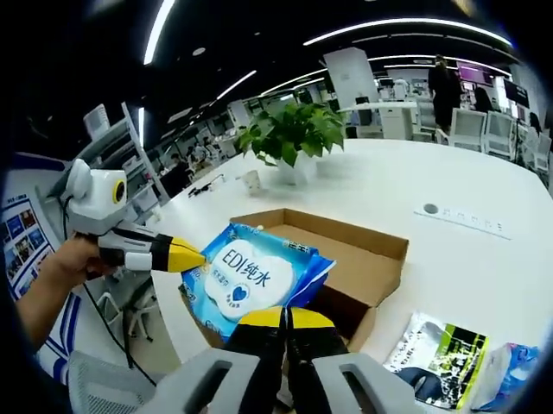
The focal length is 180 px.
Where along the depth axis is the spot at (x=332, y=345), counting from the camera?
The camera is 62 millimeters from the spot at (x=332, y=345).
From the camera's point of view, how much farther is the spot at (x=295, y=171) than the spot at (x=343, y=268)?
Just about 370 millimeters.
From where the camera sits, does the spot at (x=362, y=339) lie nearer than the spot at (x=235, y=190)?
Yes.
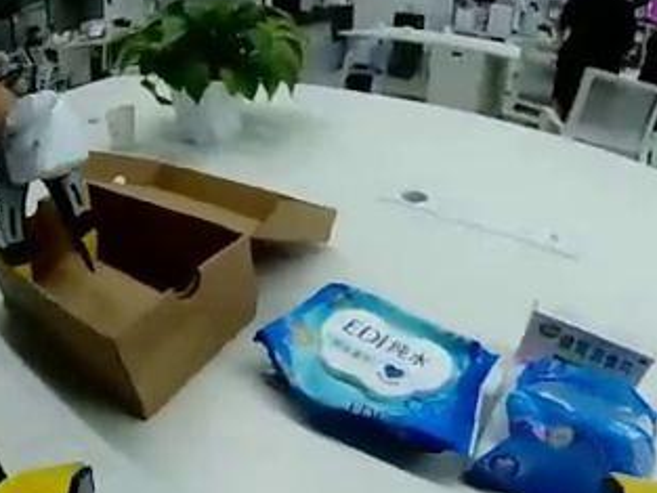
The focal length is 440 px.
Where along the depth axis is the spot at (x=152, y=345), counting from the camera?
The camera is 297 millimeters from the spot at (x=152, y=345).
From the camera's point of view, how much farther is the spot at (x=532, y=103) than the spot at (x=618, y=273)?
Just about 2311 millimeters.
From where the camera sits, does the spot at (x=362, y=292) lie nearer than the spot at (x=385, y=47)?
Yes.
